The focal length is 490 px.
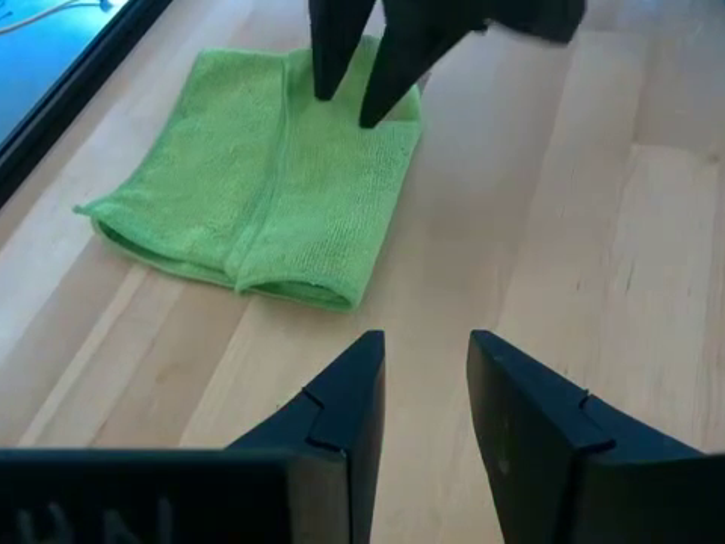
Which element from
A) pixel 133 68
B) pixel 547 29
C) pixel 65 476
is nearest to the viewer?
pixel 65 476

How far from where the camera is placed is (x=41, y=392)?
29.2 centimetres

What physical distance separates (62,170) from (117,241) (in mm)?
113

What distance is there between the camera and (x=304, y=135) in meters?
0.348

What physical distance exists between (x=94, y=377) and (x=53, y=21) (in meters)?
2.686

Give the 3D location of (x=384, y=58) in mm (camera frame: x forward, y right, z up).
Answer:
(244, 11, 106)

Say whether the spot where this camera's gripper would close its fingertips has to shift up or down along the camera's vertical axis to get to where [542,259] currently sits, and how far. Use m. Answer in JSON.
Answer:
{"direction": "up", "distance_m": 0.027}

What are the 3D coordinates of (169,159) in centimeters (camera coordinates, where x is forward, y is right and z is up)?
(36.6, -14.2, 8.3)

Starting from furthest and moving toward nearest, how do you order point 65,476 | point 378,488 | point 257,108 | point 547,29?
1. point 257,108
2. point 378,488
3. point 547,29
4. point 65,476

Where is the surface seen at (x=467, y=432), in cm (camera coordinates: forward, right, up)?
(23.0, 5.0, -7.6)

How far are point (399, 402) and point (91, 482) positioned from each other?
21.8cm

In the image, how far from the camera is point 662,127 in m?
0.291

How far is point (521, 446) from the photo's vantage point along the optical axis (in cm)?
7.2

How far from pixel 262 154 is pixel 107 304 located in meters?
0.142

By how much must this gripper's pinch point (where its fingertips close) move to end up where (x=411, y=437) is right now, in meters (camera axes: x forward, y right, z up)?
(0.125, 0.010, -0.060)

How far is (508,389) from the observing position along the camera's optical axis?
0.076 meters

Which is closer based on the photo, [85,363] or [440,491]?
[440,491]

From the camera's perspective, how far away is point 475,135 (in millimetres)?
319

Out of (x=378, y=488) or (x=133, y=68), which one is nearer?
(x=378, y=488)

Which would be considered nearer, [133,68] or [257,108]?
[257,108]

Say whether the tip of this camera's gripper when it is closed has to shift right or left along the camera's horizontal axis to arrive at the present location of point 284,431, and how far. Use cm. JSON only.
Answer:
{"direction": "left", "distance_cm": 2.4}

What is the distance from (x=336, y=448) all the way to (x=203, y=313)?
0.253 m

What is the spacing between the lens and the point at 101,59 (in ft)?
1.458

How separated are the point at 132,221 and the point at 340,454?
1.065 ft

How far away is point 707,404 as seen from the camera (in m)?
0.213

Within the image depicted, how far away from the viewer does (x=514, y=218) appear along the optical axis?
282 millimetres

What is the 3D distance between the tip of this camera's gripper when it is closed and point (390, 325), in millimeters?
157
